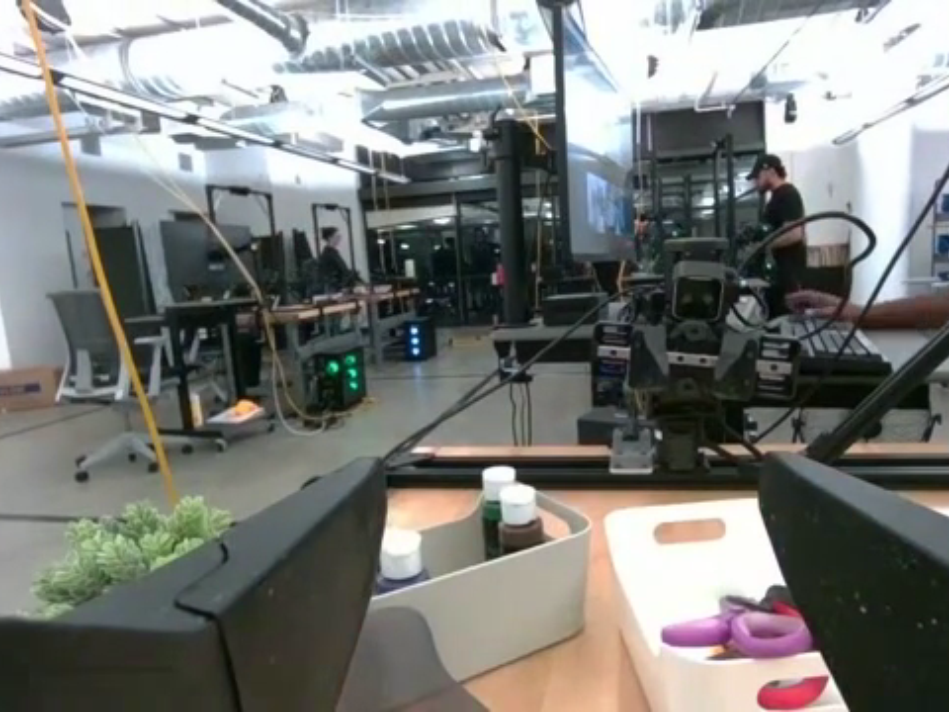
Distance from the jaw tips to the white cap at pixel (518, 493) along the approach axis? ~32.1 cm
